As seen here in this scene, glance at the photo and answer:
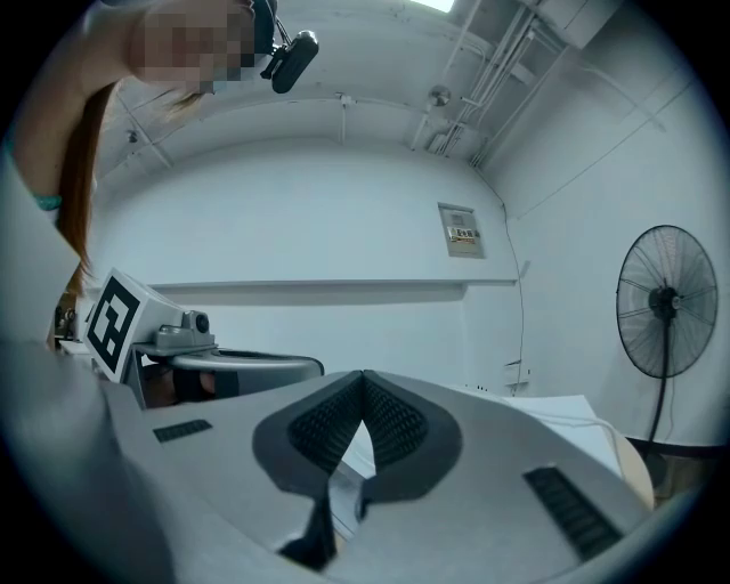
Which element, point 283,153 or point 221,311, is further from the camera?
point 283,153

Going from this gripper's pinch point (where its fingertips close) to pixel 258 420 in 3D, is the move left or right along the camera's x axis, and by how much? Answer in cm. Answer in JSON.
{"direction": "left", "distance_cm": 4.0}

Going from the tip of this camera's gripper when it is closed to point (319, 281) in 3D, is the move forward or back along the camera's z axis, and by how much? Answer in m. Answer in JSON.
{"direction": "forward", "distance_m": 1.041}

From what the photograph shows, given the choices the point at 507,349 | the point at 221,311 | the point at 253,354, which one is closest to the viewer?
the point at 253,354

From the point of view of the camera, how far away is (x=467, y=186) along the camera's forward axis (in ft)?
5.300

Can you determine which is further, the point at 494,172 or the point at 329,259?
the point at 494,172

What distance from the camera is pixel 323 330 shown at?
1.174 metres

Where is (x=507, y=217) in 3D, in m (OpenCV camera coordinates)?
(1.569, -0.761, 1.536)

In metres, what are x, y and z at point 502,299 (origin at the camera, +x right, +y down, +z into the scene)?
(1.290, 0.135, 1.385)

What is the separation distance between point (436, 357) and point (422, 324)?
0.297m

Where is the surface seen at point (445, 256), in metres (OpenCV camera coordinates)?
(0.649, -0.241, 1.337)

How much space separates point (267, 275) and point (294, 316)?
0.343 metres

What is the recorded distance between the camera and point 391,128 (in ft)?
4.798

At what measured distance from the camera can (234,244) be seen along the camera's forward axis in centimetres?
107.8

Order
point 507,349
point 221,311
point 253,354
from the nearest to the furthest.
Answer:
point 253,354 → point 221,311 → point 507,349

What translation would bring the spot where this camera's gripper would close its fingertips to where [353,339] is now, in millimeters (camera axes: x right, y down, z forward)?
(-91, 334, 1088)

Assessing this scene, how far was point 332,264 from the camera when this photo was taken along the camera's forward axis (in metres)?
1.163

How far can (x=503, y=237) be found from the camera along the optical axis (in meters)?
1.513

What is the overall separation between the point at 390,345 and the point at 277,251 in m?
1.060

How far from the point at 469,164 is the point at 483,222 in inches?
37.11

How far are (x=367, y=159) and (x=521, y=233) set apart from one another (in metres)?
1.733

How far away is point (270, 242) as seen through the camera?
3.698ft

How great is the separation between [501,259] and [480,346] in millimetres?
873

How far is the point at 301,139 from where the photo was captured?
1.422m

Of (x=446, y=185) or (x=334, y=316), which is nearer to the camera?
(x=334, y=316)

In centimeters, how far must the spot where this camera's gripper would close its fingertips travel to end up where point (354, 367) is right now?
116.9

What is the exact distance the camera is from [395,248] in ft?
4.172
